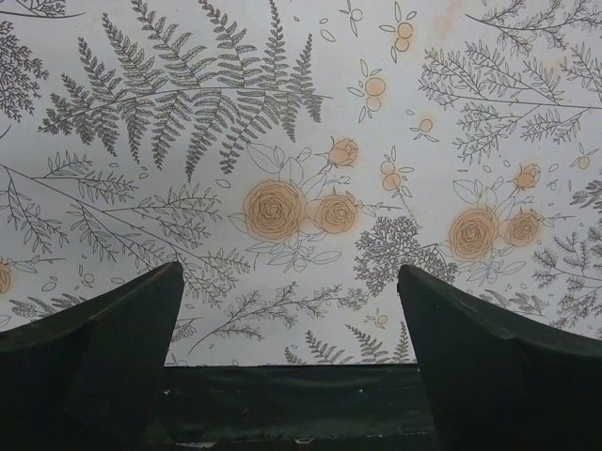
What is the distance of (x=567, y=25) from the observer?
237 mm

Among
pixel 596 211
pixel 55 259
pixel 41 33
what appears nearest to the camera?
pixel 41 33

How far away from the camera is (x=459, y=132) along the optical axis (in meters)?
0.243

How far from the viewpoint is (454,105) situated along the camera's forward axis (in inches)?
9.37

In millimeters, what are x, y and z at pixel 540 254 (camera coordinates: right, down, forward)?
(191, 20, 283)

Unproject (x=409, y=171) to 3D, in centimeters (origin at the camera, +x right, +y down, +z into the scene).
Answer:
(7.7, -3.8, 24.5)

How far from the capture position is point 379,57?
22.1cm

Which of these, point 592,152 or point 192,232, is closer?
point 192,232

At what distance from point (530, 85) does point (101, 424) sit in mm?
295

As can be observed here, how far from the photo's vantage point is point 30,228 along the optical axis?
0.211 meters

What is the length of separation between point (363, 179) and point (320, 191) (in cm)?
3.0

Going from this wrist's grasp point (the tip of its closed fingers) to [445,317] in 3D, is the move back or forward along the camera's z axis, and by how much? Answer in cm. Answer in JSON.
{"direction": "back", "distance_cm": 4.4}

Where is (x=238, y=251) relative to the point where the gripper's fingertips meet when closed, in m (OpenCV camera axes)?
(-0.034, -0.004, 0.089)

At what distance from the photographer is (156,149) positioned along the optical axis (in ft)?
0.697

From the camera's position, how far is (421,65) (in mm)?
227

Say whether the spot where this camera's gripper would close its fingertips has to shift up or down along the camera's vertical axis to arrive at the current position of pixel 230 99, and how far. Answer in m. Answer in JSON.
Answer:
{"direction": "up", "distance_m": 0.093}

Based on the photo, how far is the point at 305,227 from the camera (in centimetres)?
24.2

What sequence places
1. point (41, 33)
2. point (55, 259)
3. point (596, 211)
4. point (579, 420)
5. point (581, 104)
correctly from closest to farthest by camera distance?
point (579, 420) → point (41, 33) → point (55, 259) → point (581, 104) → point (596, 211)

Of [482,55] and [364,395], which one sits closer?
[482,55]

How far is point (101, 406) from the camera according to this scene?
0.088 meters

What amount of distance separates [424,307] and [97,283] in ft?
0.642

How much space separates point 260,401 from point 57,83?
24.2 centimetres

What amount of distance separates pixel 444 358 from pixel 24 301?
0.237m

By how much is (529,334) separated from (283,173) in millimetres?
172

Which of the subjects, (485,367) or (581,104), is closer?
(485,367)

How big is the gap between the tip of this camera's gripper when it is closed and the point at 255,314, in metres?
0.113

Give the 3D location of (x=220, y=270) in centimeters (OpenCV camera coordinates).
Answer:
(-4.7, 2.7, 23.9)
